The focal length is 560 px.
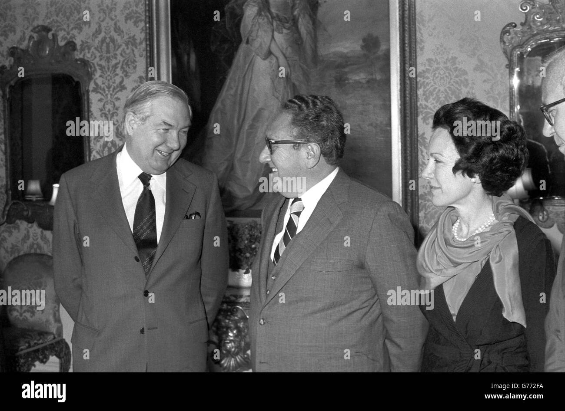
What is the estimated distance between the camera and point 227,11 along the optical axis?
4.52 m

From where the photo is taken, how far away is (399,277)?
77.6 inches

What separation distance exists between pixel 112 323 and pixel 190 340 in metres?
0.33

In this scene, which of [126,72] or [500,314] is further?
[126,72]

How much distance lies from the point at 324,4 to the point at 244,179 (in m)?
1.49

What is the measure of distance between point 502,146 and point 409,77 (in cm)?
251

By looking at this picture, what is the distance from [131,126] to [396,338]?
53.4 inches

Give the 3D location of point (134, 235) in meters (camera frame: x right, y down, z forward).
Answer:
(-0.61, 0.12, 2.32)

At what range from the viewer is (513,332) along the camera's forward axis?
178cm

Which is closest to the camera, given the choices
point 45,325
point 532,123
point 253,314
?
point 253,314

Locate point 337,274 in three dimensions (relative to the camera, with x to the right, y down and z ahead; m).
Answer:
(0.20, 0.25, 2.02)

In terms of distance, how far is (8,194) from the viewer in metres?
4.91

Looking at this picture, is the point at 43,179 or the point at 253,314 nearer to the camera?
the point at 253,314

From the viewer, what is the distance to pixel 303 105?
6.94 feet

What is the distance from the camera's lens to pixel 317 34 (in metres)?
4.34

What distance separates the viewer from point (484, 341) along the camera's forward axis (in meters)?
1.80

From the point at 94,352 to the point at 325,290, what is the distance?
984mm

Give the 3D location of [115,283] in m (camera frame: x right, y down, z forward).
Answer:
(-0.67, 0.31, 2.27)

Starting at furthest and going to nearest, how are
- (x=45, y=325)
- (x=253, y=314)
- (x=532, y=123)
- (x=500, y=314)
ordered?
(x=45, y=325), (x=532, y=123), (x=253, y=314), (x=500, y=314)

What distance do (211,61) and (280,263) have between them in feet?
9.53

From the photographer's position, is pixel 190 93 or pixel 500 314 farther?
pixel 190 93

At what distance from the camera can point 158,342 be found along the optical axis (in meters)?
2.29

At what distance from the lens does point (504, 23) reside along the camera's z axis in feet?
13.2
